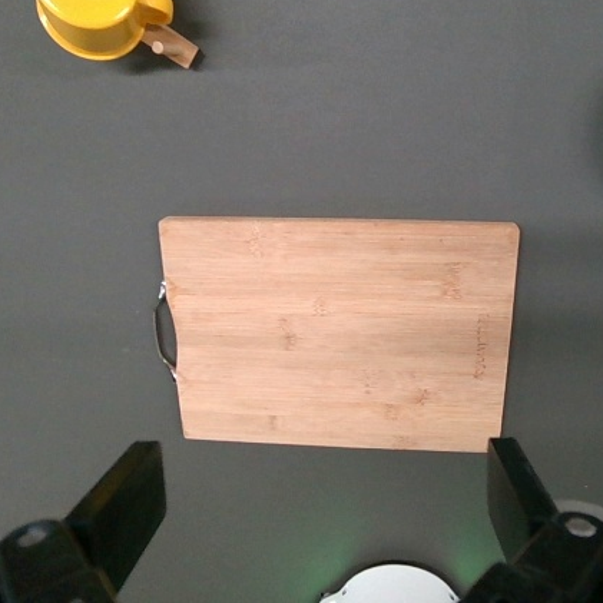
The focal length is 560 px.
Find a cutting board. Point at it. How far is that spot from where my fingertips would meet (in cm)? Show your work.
Where the fingertips would meet: pixel (327, 475), depth ≈ 16.4 cm
Cutting board: pixel (331, 331), depth ≈ 53.5 cm
Ahead = object depth - fingertip depth = 53.5 - 16.4 = 37.1 cm
Right of the fingertips ≈ -1.9 cm
Down from the fingertips ≈ 0.2 cm
Straight-line distance = √(ahead² + right² + down²) = √(37.1² + (-1.9)² + 0.2²) = 37.1 cm
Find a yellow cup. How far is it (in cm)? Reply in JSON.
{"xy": [95, 7], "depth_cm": 37.2}
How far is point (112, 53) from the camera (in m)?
0.429
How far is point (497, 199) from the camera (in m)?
0.495
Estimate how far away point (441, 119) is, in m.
0.478
